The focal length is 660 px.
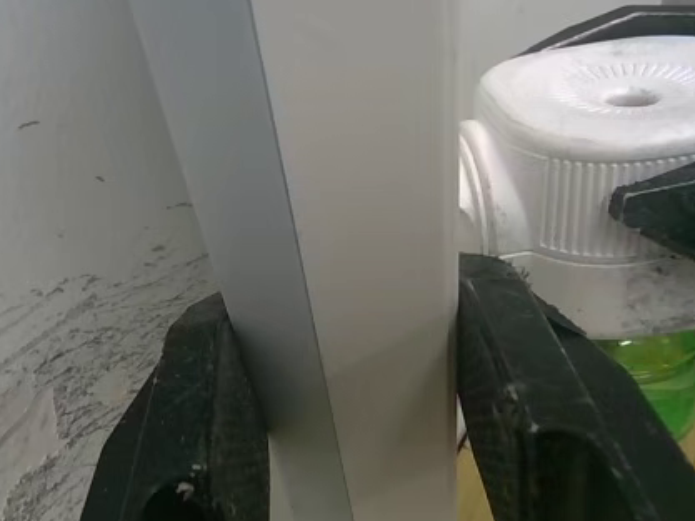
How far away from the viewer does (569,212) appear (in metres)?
0.117

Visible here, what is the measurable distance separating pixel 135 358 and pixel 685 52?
0.143 metres

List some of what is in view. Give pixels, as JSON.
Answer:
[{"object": "green bottle", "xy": [654, 368]}]

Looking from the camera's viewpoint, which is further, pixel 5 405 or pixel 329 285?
pixel 5 405

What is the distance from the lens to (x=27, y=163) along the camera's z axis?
110mm

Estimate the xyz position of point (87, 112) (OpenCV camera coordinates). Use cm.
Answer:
(-4.8, -2.8, 11.6)

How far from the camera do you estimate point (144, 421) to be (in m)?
0.068

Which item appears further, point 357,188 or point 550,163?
point 550,163

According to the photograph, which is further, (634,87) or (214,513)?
(634,87)

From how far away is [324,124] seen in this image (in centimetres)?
6.4

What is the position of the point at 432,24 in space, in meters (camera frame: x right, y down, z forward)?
(0.008, -0.022, 0.062)

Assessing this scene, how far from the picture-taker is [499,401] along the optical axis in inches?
2.65

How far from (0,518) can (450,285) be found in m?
0.126

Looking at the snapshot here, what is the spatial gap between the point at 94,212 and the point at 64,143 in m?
0.018

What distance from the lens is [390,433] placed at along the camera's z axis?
0.291 ft

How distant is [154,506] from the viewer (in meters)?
0.060

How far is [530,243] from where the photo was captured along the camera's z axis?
11.8cm
